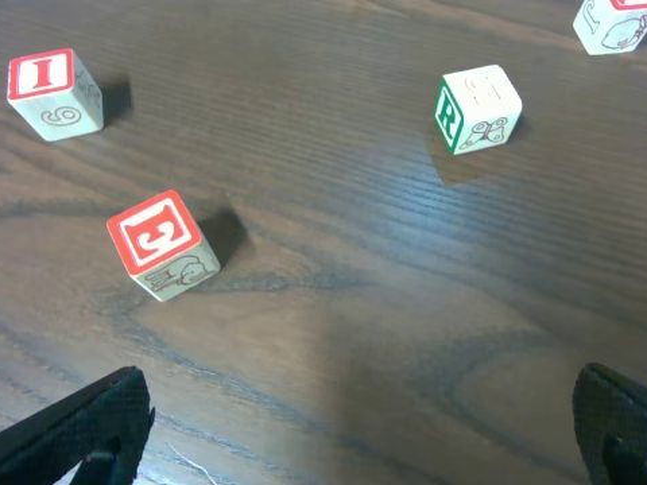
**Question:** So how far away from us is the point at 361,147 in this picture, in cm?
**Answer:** Close to 22.9 centimeters.

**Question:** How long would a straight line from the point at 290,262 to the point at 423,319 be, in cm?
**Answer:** Roughly 6.5 centimeters in a straight line.

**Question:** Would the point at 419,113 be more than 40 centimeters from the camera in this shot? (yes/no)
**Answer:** no

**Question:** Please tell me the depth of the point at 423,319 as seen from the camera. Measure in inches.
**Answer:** Close to 7.4 inches.

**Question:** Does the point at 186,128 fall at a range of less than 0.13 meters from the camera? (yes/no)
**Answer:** no

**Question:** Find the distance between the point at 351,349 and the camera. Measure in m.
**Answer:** Approximately 0.184 meters.

